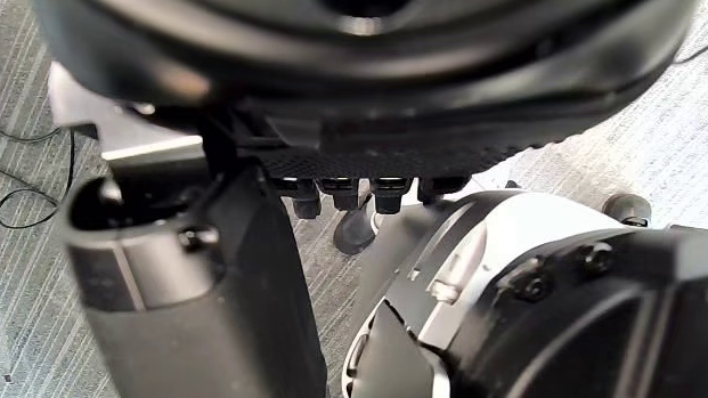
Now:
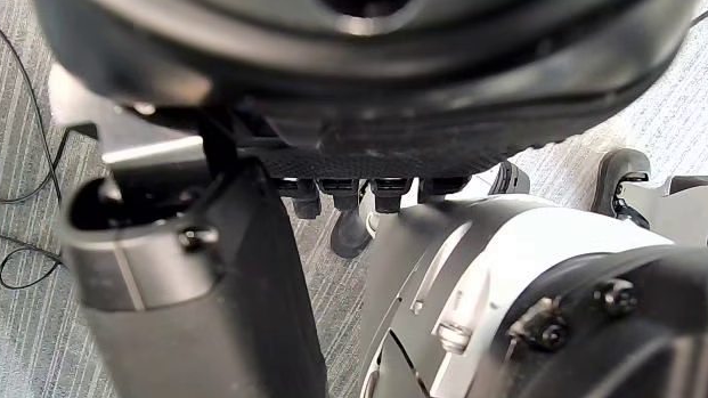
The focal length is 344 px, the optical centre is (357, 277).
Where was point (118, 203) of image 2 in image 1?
on the gripper
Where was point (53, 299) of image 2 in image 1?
[46, 245]
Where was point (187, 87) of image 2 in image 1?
on the gripper
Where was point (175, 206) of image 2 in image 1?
on the gripper
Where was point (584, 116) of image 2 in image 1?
on the gripper
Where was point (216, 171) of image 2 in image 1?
on the gripper
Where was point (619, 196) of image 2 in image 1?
hidden
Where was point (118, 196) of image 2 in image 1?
on the gripper
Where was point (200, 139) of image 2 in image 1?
on the gripper
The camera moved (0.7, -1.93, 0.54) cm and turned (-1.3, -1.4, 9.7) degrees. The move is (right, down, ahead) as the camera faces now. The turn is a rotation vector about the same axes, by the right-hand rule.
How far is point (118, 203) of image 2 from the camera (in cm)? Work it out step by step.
In image 1: it moves with the camera, so can't triangulate
Depth by eye ≈ 5.0 cm
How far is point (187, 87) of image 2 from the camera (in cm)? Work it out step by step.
In image 1: it moves with the camera, so can't triangulate
Depth by eye ≈ 4.3 cm
